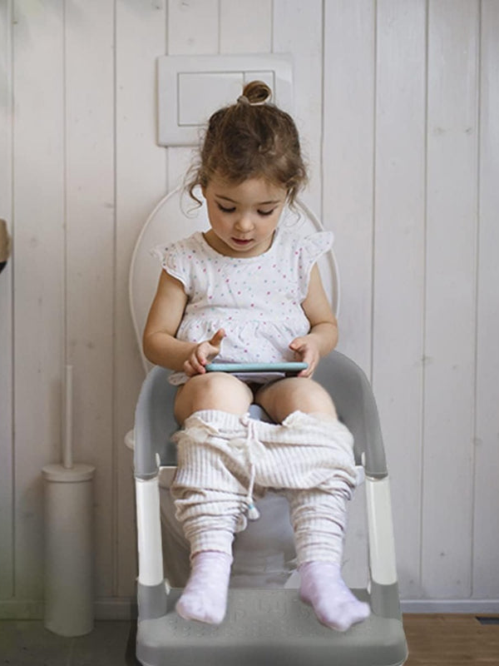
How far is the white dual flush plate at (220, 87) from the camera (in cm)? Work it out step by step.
Edges: (157, 100), (292, 100)
Real span ≈ 25.5 cm
Span in the image = 292 - 157 = 135 px
Focal length ≈ 800 px
Depth = focal length · real span / span in the image = 800 · 25.5 / 135 = 151.1 cm
